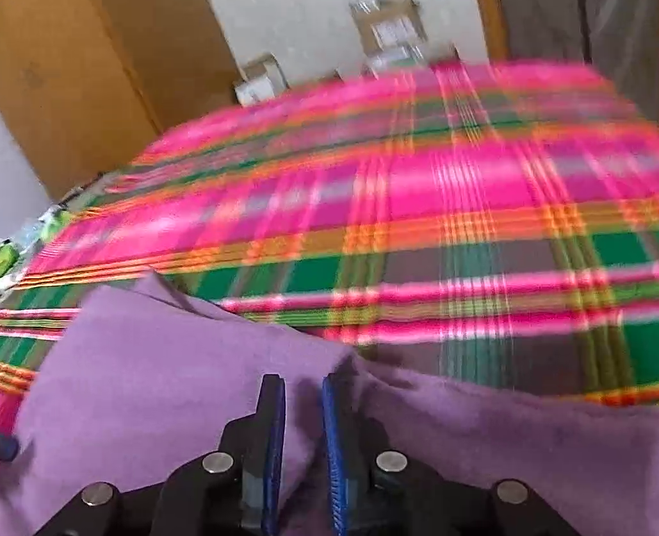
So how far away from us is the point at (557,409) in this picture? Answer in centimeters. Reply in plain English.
It's about 13.1 cm away.

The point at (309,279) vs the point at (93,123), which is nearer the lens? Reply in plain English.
Should be the point at (309,279).

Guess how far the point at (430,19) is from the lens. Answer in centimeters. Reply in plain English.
The depth is 111.5 cm.

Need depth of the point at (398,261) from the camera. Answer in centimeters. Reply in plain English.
The depth is 24.8 cm.

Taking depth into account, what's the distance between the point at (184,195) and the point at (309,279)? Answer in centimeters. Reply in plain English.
It comes to 25.1 cm.

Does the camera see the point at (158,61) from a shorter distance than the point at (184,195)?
No.

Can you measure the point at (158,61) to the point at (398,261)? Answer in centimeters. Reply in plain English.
About 117.0 cm apart.

